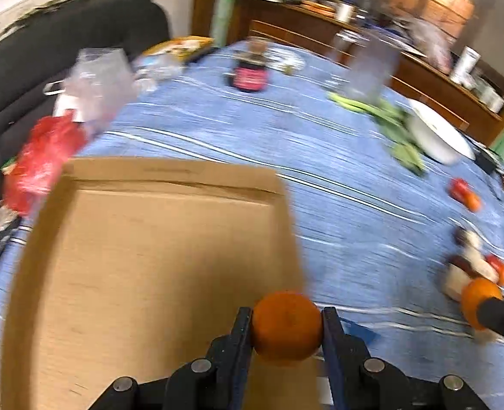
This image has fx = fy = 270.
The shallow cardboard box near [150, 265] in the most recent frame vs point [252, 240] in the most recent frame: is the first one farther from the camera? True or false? False
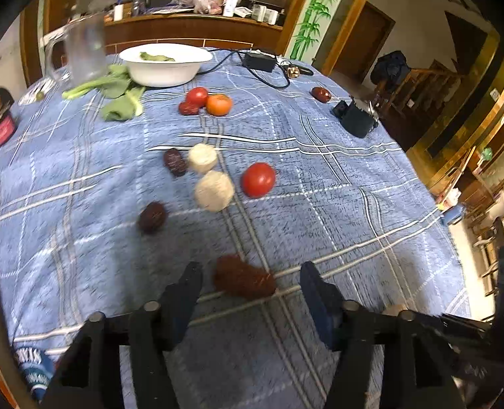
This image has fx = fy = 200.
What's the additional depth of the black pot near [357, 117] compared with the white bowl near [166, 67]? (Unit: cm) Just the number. 8.0
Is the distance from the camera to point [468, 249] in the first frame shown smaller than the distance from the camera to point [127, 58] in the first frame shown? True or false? True
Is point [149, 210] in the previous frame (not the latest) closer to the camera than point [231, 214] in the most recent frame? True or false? False
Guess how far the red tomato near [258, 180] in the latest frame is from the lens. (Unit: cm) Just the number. 17.5
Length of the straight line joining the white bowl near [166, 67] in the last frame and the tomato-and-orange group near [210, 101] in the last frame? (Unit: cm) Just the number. 8.8
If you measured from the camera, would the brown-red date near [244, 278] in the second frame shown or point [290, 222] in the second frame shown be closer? brown-red date near [244, 278] in the second frame shown
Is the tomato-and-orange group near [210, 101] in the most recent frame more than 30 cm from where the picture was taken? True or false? False
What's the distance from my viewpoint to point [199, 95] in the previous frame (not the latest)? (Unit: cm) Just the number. 36.4
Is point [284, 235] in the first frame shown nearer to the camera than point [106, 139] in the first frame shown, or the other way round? point [284, 235] in the first frame shown
